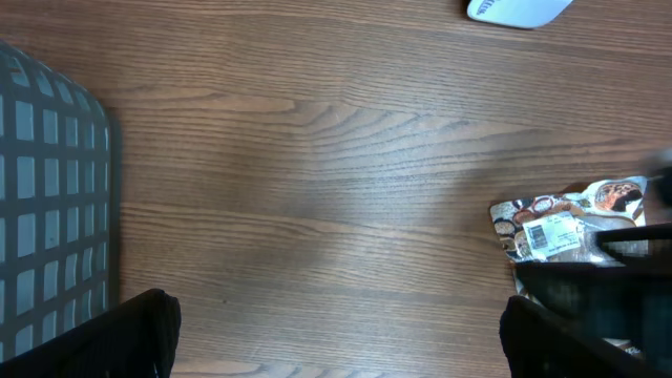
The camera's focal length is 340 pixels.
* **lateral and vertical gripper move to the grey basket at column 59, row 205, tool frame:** left by 20 centimeters; down by 4 centimeters
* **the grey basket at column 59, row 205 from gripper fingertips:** 24 centimeters
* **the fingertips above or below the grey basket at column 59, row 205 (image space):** below
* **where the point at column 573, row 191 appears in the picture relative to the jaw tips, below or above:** above
